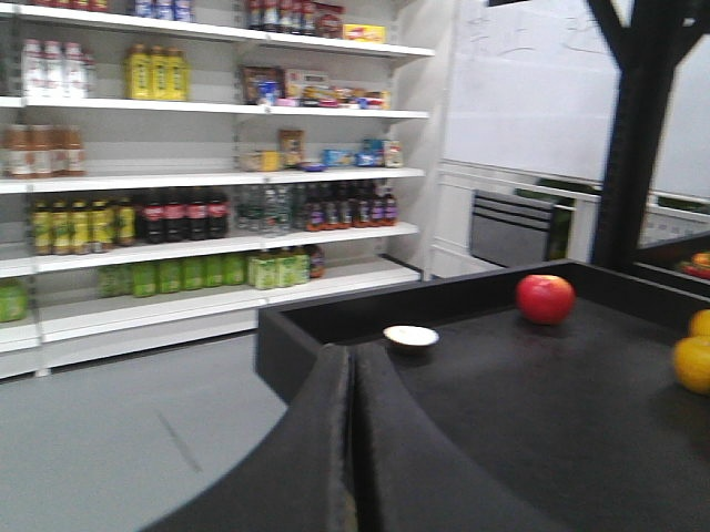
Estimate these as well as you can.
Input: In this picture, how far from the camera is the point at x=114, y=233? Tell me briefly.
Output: Approximately 8 ft.
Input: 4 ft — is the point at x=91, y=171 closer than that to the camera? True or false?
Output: False
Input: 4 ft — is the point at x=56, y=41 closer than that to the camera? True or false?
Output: False
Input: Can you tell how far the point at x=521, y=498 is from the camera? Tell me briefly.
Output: Approximately 2 ft.
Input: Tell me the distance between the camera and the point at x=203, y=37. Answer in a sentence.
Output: It's roughly 8 ft from the lens.
